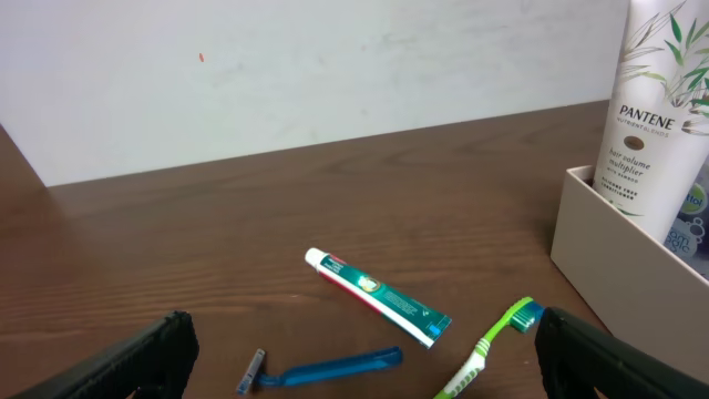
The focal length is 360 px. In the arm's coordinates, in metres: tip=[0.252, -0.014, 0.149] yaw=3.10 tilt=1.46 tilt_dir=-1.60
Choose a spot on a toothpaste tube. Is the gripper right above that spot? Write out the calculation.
Toothpaste tube: pixel (422, 321)
Spot straight below the gripper: below the image
Gap right in the image: about 0.032 m
Gap up in the image: about 0.120 m
Image right, in the arm's axes = (cos(yaw), sin(yaw)) = (cos(3.10), sin(3.10)) = (-0.999, 0.042)
Image up, in the arm's axes = (-sin(yaw), cos(yaw)) = (-0.042, -0.999)
Move = gap right * image right + gap up * image up = 0.032 * (-0.999, 0.042) + 0.120 * (-0.042, -0.999) = (-0.037, -0.119) m
New position = tip + move = (0.252, -0.014) + (-0.037, -0.119) = (0.215, -0.133) m
Length of the move = sqrt((-0.037)^2 + (-0.119)^2) = 0.125 m
Lined up (within 0.02 m)? 0.125 >= 0.02, so no
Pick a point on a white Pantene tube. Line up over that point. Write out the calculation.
White Pantene tube: pixel (656, 137)
Spot straight below the gripper: below the image
Gap right in the image: about 0.175 m
Gap up in the image: about 0.133 m
Image right, in the arm's axes = (cos(yaw), sin(yaw)) = (cos(3.10), sin(3.10)) = (-0.999, 0.042)
Image up, in the arm's axes = (-sin(yaw), cos(yaw)) = (-0.042, -0.999)
Move = gap right * image right + gap up * image up = 0.175 * (-0.999, 0.042) + 0.133 * (-0.042, -0.999) = (-0.180, -0.126) m
New position = tip + move = (0.252, -0.014) + (-0.180, -0.126) = (0.072, -0.140) m
Length of the move = sqrt((-0.180)^2 + (-0.126)^2) = 0.220 m
Lined up to begin with (within 0.02 m)? 0.220 >= 0.02, so no
